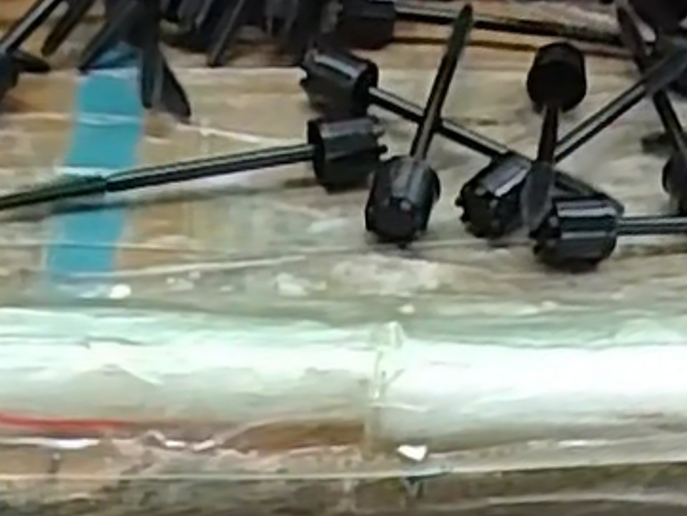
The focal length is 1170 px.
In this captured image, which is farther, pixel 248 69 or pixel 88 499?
pixel 248 69

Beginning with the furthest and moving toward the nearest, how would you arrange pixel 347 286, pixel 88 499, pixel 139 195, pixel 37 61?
1. pixel 37 61
2. pixel 139 195
3. pixel 347 286
4. pixel 88 499

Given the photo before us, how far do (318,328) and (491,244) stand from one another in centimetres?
6.6

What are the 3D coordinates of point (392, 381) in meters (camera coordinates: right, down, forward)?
(0.009, 0.022, 0.209)

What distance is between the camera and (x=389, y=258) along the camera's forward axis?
0.257 metres

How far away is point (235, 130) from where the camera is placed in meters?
0.296

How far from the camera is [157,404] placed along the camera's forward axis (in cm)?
20.8

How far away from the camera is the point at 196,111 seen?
0.983 ft

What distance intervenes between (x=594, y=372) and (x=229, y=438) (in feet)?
0.223

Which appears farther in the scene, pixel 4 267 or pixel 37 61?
pixel 37 61

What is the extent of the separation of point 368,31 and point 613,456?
156 millimetres

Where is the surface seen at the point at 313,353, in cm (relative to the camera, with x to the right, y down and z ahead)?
(-0.5, 1.7, 21.0)

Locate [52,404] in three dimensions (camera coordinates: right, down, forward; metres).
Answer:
(-0.051, 0.026, 0.208)

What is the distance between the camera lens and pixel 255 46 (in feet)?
1.056

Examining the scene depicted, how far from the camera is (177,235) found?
0.263 metres

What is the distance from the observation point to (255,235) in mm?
265

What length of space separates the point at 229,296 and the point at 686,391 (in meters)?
0.092

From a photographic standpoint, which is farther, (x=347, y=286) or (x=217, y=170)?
(x=217, y=170)

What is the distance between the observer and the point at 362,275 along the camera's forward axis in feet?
0.821

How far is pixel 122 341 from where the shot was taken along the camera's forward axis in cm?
21.1

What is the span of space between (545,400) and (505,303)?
0.033 meters

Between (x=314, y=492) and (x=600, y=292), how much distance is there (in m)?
0.080

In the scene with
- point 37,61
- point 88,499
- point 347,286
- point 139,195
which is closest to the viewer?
point 88,499
